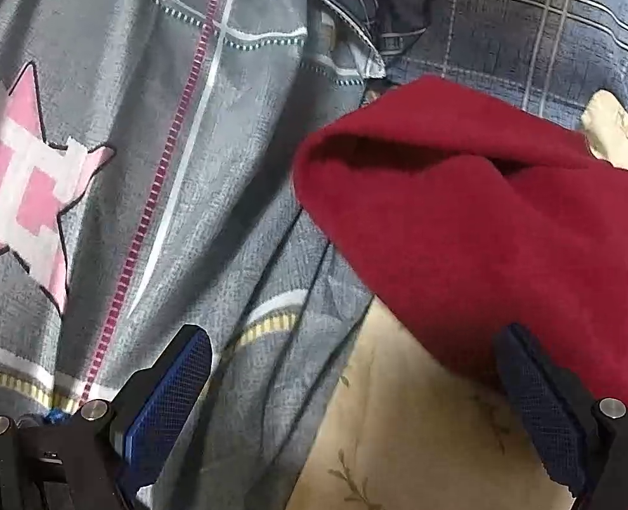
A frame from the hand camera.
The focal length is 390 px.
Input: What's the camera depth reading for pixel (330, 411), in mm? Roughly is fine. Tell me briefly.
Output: The range from the camera to pixel (330, 411) is 159 millimeters.
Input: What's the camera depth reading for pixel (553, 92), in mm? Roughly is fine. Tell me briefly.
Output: The range from the camera to pixel (553, 92) is 279 millimeters.
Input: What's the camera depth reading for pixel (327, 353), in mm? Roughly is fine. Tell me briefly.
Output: The range from the camera to pixel (327, 353) is 172 millimeters.
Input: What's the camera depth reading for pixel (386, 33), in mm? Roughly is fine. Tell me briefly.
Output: The range from the camera to pixel (386, 33) is 307 millimeters.
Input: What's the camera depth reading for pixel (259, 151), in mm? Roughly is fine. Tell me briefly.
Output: The range from the camera to pixel (259, 151) is 202 millimeters.
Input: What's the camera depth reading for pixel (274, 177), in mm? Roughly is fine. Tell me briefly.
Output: The range from the camera to pixel (274, 177) is 226 millimeters.
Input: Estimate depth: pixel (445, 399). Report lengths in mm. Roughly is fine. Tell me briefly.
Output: Judging by eye, pixel (445, 399) is 152 millimeters from the camera.
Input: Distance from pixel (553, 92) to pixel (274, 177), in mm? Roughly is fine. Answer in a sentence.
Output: In the real scene, pixel (274, 177) and pixel (553, 92) are separated by 259 millimeters, point to point.
